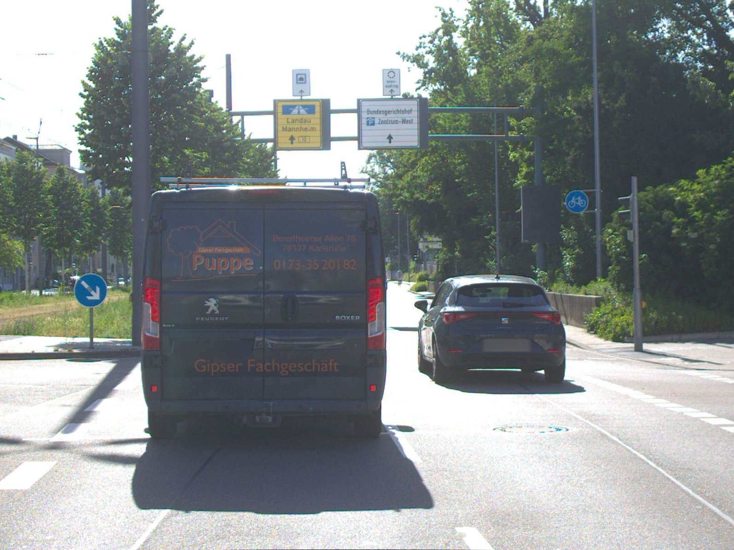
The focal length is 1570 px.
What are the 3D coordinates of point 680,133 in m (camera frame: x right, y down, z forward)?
(8.37, -3.76, 42.14)

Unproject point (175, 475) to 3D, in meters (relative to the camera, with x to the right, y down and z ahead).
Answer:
(-1.35, 1.41, 11.14)

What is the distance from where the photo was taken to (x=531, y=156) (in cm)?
5926

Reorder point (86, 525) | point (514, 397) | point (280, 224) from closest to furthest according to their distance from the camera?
1. point (86, 525)
2. point (280, 224)
3. point (514, 397)

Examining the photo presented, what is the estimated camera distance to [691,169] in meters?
42.2

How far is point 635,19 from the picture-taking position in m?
48.2

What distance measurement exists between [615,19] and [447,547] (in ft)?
135

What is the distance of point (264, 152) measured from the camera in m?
57.1

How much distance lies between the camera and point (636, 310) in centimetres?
3567

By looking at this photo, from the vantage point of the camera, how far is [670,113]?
137 ft

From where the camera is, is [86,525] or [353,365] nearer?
[86,525]

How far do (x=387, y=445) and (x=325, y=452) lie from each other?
76 cm

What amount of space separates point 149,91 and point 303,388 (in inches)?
778

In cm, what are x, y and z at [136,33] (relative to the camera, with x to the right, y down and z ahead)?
(-552, -574, 3745)

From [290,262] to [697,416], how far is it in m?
5.16

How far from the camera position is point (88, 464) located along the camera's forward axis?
38.7 feet

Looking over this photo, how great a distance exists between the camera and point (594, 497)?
10319 millimetres

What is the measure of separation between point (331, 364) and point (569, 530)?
384 centimetres

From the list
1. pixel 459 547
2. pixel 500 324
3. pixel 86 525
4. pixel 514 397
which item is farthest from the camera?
pixel 500 324

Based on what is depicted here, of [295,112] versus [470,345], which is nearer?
[470,345]

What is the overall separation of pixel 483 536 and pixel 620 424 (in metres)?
5.93

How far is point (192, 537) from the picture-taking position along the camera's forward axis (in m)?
8.83
